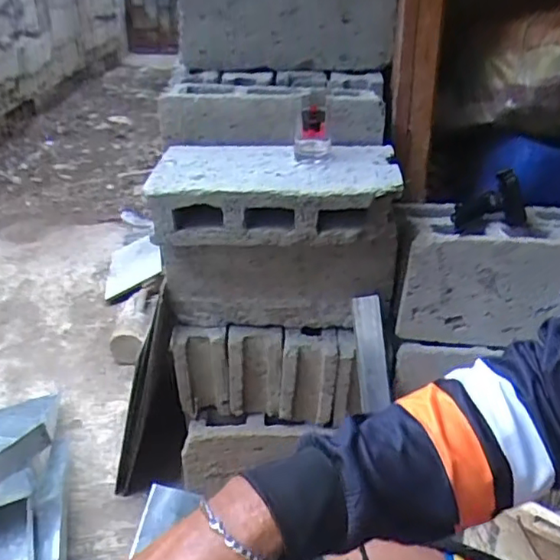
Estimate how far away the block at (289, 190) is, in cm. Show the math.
Edge pixels: (143, 195), (400, 195)
Actual span ≈ 43.5 cm
Span in pixels = 400 - 143 = 257 px
Focal length ≈ 590 px
Distance from the camera = focal length * actual span / span in pixels = 590 * 43.5 / 257 = 99.9 cm
